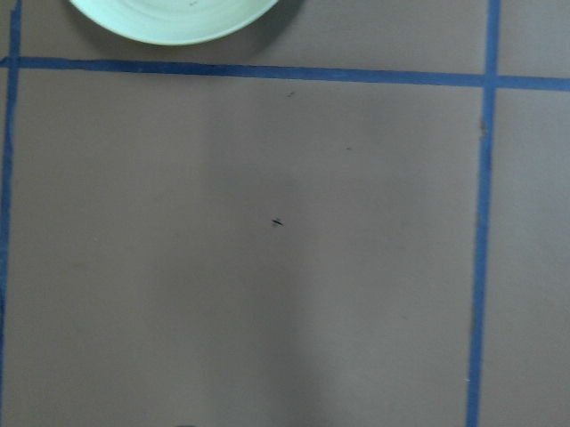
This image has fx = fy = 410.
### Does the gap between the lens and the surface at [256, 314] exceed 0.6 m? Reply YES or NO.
NO

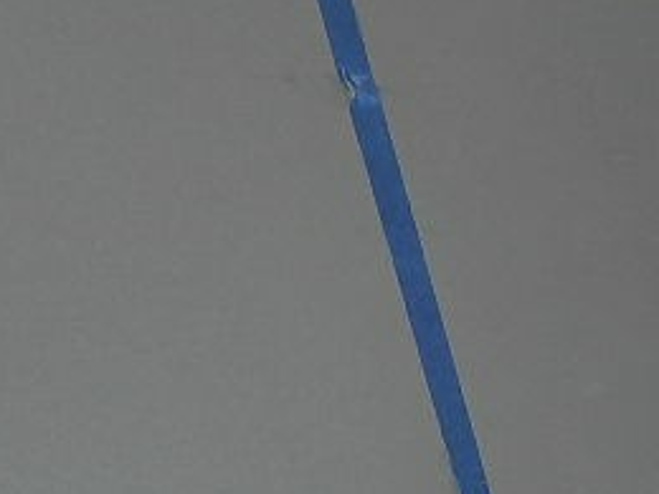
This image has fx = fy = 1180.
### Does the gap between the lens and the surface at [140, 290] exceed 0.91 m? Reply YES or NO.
NO

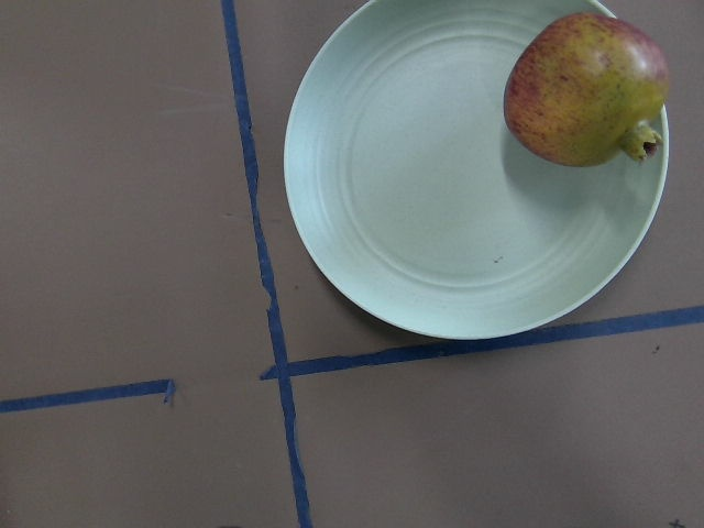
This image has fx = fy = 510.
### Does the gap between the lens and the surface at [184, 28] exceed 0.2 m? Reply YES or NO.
YES

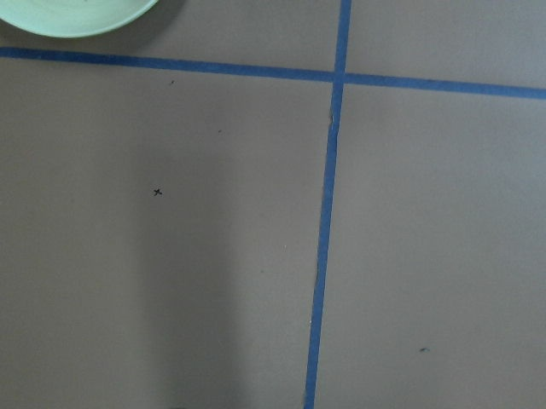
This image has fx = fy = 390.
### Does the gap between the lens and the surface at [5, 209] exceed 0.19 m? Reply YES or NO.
YES

